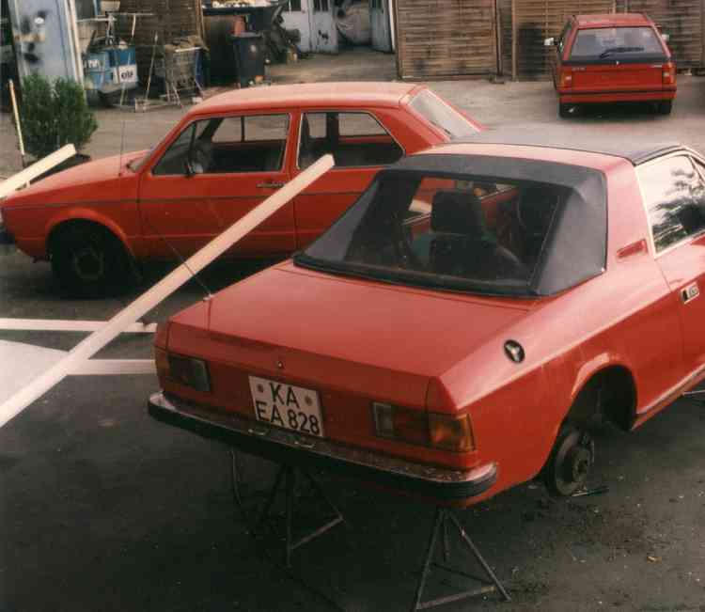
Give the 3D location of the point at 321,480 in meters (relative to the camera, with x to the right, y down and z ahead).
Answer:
(-0.14, 0.82, 5.18)

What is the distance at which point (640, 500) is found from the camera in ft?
16.1

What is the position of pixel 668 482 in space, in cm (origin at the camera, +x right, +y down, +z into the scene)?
(145, 81, 506)

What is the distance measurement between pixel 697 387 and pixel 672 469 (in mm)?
1054

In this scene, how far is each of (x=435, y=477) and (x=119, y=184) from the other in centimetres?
501

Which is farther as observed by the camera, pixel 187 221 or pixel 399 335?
pixel 187 221

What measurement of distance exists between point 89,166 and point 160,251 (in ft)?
3.32

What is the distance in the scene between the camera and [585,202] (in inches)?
183

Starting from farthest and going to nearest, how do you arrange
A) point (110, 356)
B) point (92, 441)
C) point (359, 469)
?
point (110, 356)
point (92, 441)
point (359, 469)

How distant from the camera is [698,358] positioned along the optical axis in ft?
16.8

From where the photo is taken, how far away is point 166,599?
4.25 m

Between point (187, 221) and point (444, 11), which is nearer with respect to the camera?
point (187, 221)

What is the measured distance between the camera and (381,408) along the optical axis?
154 inches

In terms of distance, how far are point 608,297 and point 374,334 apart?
3.37 feet

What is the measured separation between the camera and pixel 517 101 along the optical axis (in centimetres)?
1830

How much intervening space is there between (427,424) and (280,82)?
61.7ft

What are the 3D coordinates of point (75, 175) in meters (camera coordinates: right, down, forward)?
(-2.12, -1.00, 8.48)

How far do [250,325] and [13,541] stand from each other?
4.83 ft

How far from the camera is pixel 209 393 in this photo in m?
4.44

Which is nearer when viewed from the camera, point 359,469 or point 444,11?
point 359,469

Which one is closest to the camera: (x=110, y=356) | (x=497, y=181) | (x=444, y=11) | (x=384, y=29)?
(x=497, y=181)

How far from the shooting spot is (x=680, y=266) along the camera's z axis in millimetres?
4992

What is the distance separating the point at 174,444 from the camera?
570cm
